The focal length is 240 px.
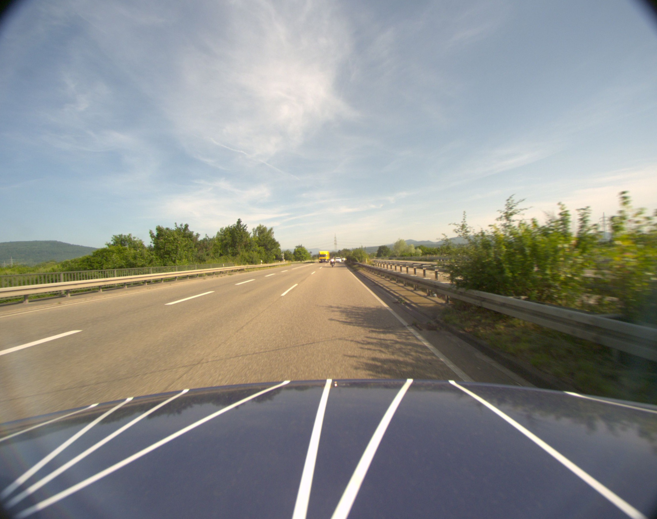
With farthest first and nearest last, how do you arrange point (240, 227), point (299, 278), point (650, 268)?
point (240, 227), point (299, 278), point (650, 268)

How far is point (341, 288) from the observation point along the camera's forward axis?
12012 mm

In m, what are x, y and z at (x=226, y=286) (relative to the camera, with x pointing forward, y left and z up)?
(14.16, 6.11, -1.62)

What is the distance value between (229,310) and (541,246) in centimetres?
792

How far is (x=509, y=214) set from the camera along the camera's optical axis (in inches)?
190

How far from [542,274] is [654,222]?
148 cm

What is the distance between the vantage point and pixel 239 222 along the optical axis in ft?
145

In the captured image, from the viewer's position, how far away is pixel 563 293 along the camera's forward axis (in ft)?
12.7

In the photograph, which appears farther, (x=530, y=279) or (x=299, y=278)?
(x=299, y=278)

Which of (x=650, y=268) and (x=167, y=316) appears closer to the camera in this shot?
(x=650, y=268)

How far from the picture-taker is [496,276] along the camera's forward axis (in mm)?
4227

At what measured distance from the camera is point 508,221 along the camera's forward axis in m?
4.77

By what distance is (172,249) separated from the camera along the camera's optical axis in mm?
25080

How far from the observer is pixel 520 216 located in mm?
4683

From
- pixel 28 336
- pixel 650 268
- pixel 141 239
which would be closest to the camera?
pixel 650 268

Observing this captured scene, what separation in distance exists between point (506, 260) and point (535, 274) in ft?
3.03

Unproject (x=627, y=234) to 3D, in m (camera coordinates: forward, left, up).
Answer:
(2.67, -3.35, 0.28)

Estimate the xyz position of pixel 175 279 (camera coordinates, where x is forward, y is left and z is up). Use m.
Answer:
(16.55, 10.62, -1.37)

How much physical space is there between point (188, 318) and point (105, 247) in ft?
166

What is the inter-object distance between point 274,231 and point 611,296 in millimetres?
64037

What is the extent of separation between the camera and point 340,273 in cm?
2217

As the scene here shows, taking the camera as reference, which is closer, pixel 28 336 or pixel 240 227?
pixel 28 336

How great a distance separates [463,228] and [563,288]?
2215 millimetres
